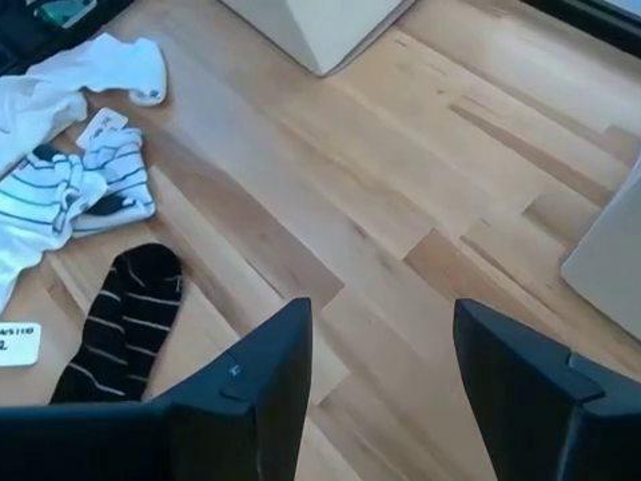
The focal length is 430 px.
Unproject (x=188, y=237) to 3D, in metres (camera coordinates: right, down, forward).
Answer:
(-0.117, -0.003, 0.399)

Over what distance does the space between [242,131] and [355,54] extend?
0.135m

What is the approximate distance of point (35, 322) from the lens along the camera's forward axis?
403mm

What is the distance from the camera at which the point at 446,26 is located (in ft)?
1.376

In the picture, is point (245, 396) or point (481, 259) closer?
point (245, 396)

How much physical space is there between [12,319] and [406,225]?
0.362 m

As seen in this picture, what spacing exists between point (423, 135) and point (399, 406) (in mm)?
227

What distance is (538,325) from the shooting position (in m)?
0.299

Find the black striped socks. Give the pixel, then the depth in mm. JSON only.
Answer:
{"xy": [116, 328], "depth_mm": 361}

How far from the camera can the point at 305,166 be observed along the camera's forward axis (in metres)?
0.397

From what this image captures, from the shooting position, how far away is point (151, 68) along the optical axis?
0.482 metres

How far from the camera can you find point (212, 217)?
15.79 inches

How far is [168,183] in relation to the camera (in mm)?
428

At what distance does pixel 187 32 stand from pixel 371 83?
0.778 feet

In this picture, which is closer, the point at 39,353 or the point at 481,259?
the point at 481,259

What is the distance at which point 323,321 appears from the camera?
0.339 meters

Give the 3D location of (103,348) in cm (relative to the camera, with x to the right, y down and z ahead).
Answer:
(-17.1, 8.5, 35.4)
